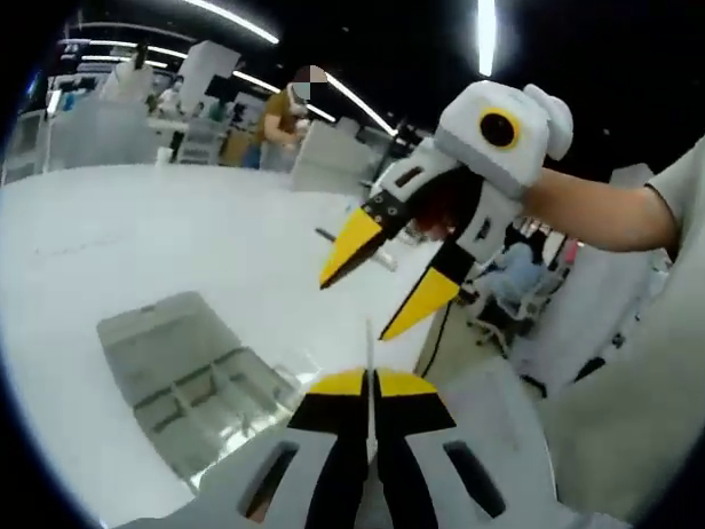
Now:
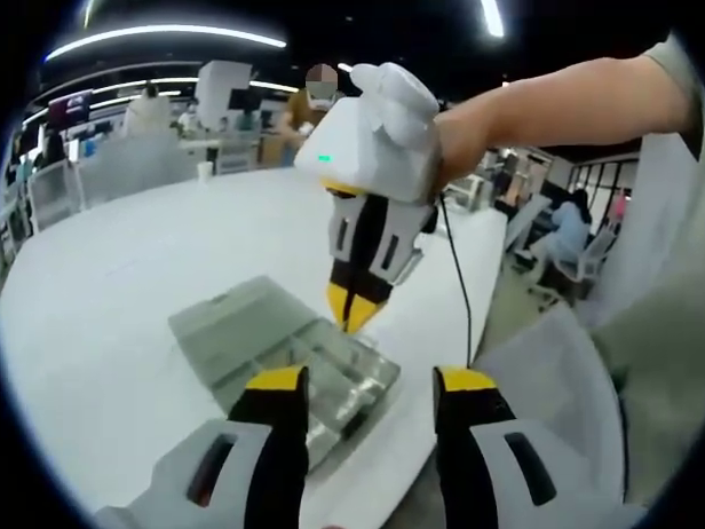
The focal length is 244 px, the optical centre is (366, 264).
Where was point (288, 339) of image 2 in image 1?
[210, 366]
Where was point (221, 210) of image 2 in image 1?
[169, 205]
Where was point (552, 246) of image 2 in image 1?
[496, 286]
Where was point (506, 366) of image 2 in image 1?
hidden
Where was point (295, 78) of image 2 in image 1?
[277, 77]
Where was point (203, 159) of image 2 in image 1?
[167, 142]
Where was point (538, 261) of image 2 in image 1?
[480, 297]
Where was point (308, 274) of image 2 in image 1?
[240, 292]
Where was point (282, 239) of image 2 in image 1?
[220, 249]
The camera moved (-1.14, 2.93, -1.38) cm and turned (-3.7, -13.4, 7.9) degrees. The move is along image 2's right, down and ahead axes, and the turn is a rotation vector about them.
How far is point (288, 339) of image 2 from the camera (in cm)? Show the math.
In image 1: (210, 366)
Lens distortion: too large to triangulate
Estimated depth ≈ 25.0 cm
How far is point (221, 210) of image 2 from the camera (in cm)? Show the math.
In image 1: (169, 205)
Lens distortion: too large to triangulate
Estimated depth ≈ 61.1 cm
